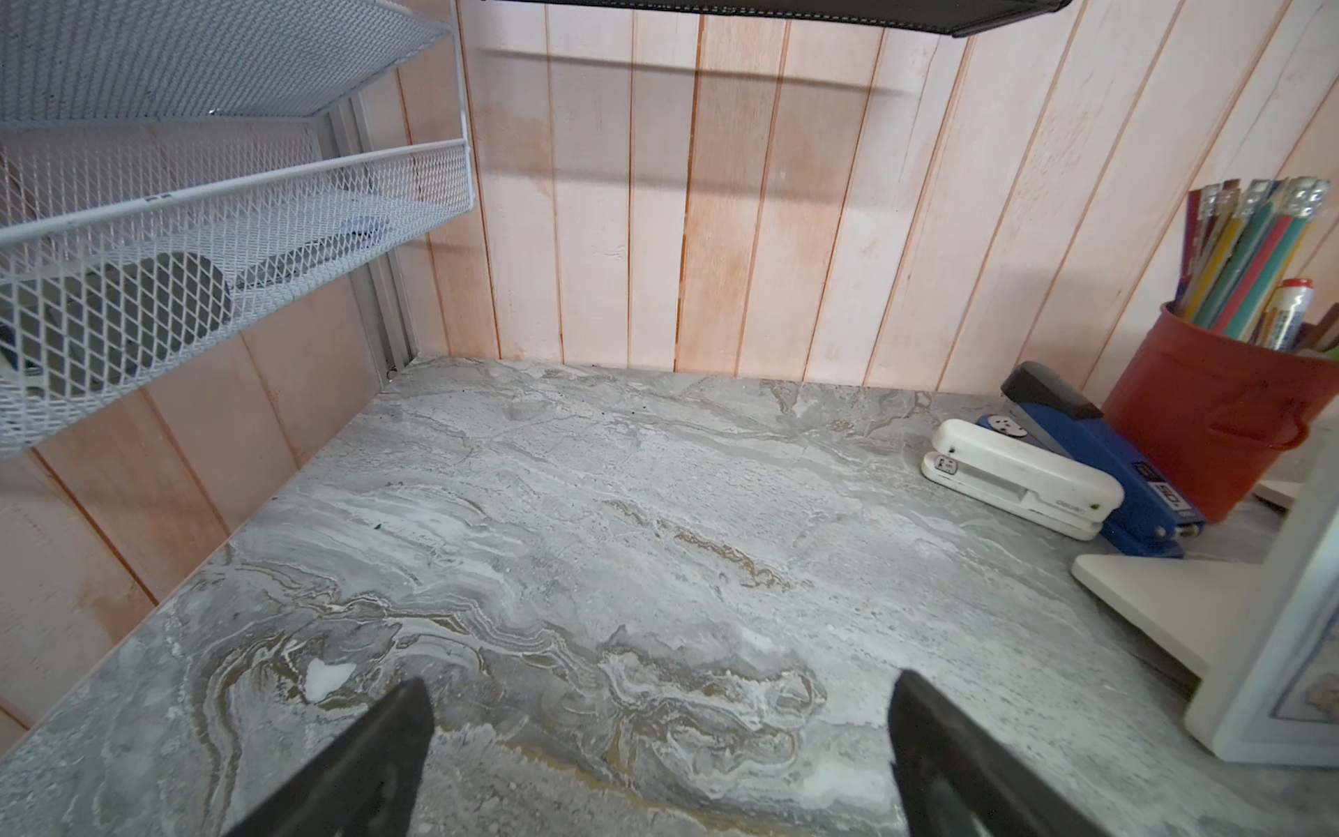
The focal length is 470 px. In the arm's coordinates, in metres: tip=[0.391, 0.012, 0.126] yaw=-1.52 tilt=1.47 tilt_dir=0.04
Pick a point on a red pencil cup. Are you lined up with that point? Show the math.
Red pencil cup: pixel (1204, 420)
Going straight down, the gripper lands: below the picture
Gap right in the picture ≈ 0.340 m
Gap up in the picture ≈ 0.192 m
Picture right, in the arm's axes = (cos(yaw), sin(yaw)) = (cos(-1.52), sin(-1.52)) = (0.051, -0.999)
Picture up, in the arm's axes = (-sin(yaw), cos(yaw)) = (0.999, 0.051)
Move = gap right × picture right + gap up × picture up = 0.340 × (0.051, -0.999) + 0.192 × (0.999, 0.051) = (0.209, -0.330) m
Goal = tip + move = (0.391, 0.012) + (0.209, -0.330) = (0.600, -0.318) m
Length of the move = √(0.209² + (-0.330)²) = 0.391 m
Lined up (within 0.02 m)? 0.391 ≥ 0.02, so no
